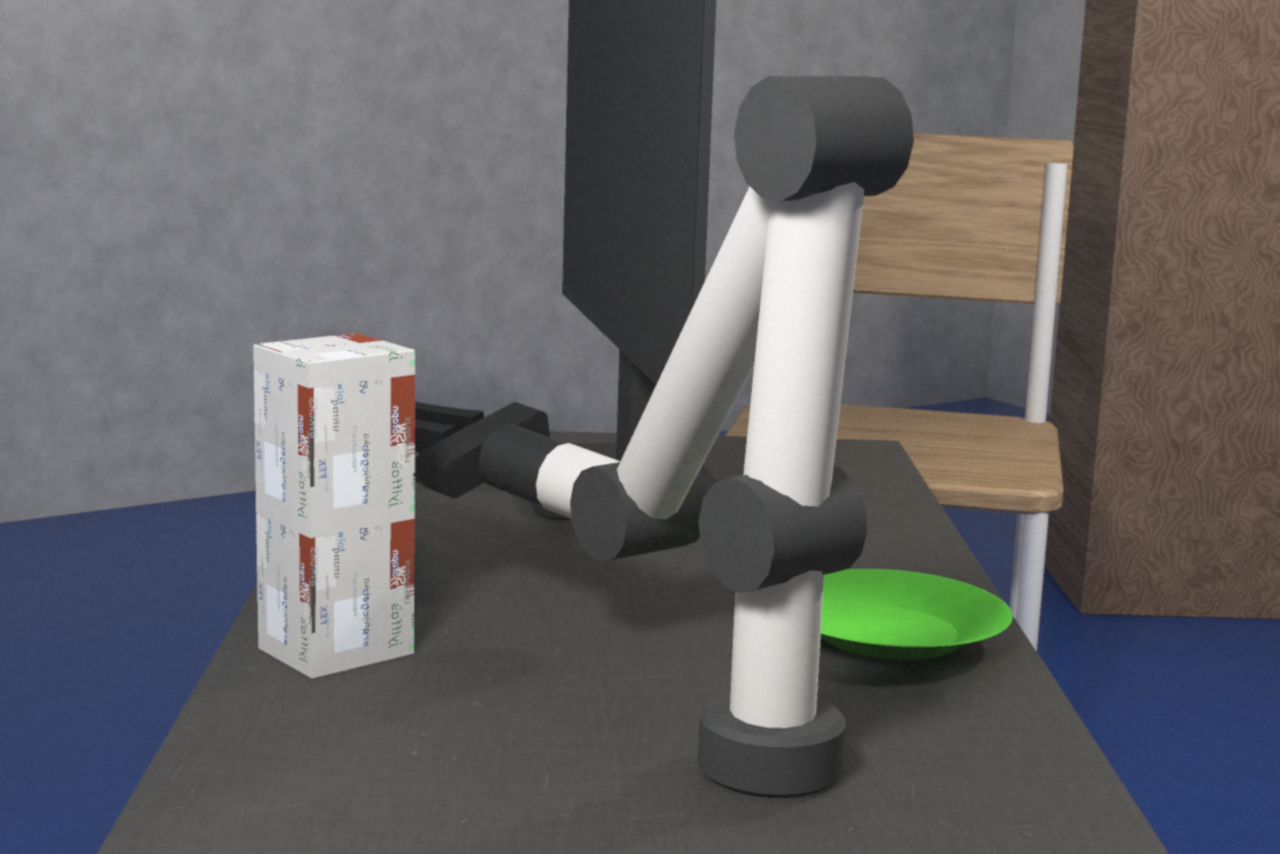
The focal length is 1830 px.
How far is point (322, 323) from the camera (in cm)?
379.6
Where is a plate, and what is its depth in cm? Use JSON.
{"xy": [906, 613], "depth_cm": 127.2}
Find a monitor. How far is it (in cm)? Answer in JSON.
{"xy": [637, 184], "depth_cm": 146.9}
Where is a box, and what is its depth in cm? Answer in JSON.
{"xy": [335, 501], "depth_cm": 111.2}
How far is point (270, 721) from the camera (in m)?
1.061
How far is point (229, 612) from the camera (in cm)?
305.2
